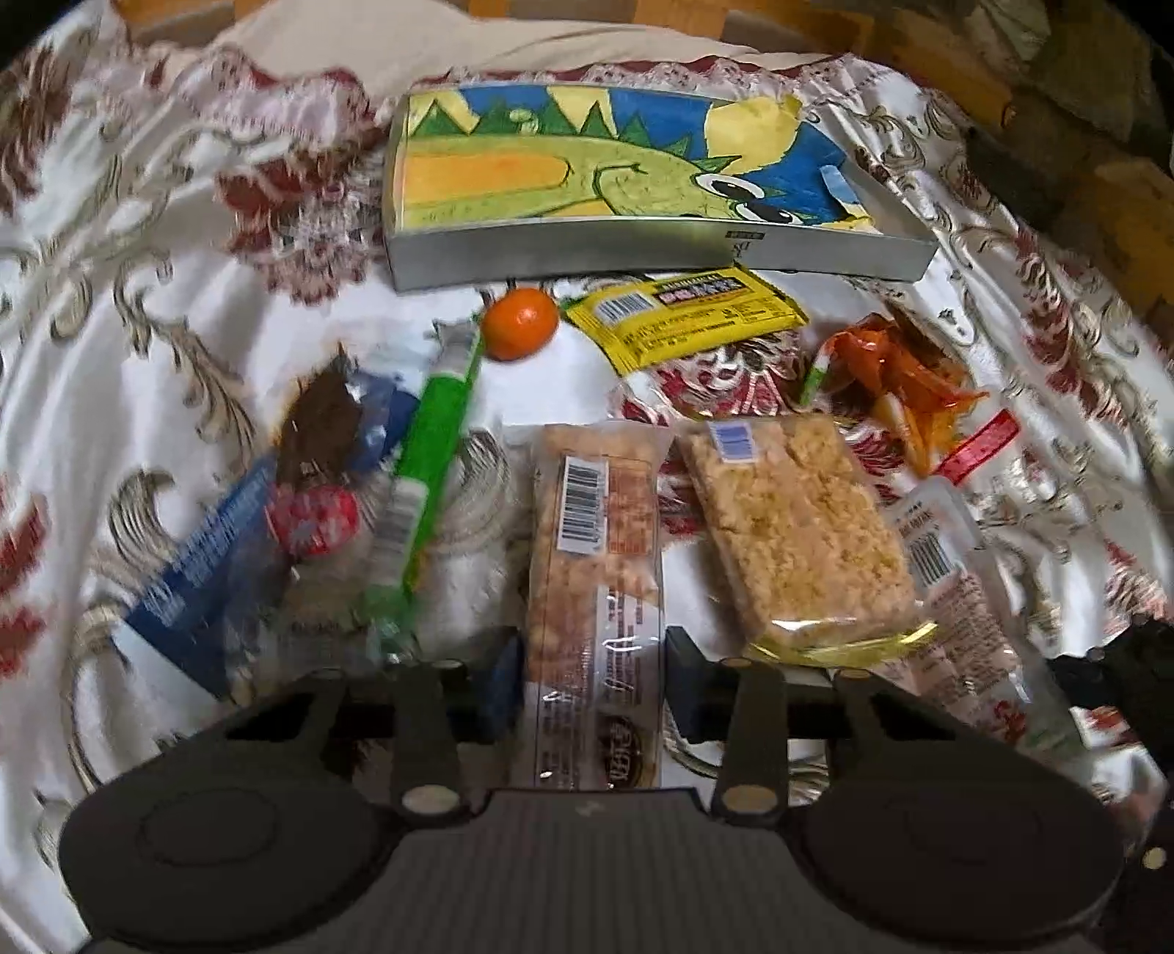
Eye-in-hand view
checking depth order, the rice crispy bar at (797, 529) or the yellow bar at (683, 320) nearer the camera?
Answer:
The rice crispy bar.
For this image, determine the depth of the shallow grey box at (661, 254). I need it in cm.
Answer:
25.9 cm.
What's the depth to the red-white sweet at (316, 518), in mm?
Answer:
149 mm.
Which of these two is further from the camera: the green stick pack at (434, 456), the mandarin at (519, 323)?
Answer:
The mandarin.
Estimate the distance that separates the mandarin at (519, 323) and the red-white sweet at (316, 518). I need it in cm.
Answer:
11.2 cm.
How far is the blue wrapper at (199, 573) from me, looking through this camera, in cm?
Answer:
13.2 cm.
